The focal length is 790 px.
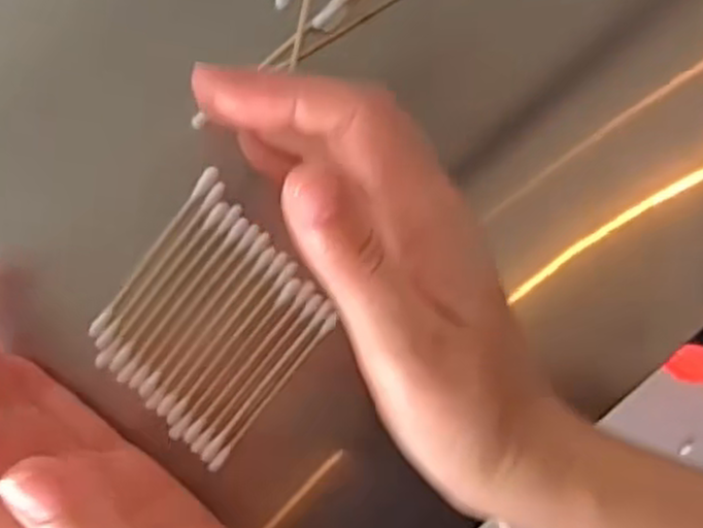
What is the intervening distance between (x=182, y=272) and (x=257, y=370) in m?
0.04

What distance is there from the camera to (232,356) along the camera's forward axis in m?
0.28

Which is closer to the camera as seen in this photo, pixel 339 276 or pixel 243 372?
pixel 339 276

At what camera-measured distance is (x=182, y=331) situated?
0.28 m

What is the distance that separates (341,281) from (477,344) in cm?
4.0

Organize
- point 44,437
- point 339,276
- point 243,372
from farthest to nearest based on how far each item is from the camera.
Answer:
point 243,372 > point 44,437 > point 339,276

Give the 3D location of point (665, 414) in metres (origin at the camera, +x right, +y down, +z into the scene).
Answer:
(0.323, 0.154, 0.853)

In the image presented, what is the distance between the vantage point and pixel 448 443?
217 mm

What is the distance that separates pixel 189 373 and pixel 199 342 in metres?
0.01

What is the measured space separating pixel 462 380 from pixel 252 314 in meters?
0.10

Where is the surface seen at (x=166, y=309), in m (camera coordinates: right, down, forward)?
(-0.066, 0.016, 0.275)

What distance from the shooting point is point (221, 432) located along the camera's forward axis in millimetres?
283

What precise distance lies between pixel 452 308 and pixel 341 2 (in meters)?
0.12

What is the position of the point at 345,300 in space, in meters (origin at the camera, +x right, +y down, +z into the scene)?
(-0.002, 0.009, 0.202)

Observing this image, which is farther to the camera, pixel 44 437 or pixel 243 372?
pixel 243 372

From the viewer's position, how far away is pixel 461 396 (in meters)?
0.21

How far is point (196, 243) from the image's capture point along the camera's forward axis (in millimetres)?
276

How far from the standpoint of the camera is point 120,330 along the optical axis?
273 mm

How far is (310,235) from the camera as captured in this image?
0.20 m

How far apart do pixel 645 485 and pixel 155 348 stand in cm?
16.0

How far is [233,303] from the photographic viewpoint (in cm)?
28.0

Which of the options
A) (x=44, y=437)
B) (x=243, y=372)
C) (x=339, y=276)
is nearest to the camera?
(x=339, y=276)
